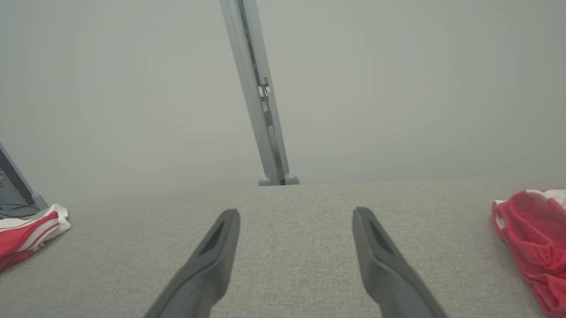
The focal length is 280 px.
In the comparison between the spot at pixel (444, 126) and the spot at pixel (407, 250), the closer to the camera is the spot at pixel (407, 250).
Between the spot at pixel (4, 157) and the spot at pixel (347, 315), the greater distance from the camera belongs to the spot at pixel (4, 157).
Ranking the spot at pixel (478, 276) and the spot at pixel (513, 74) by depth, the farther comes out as the spot at pixel (513, 74).
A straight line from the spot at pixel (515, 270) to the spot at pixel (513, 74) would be 47 cm long.
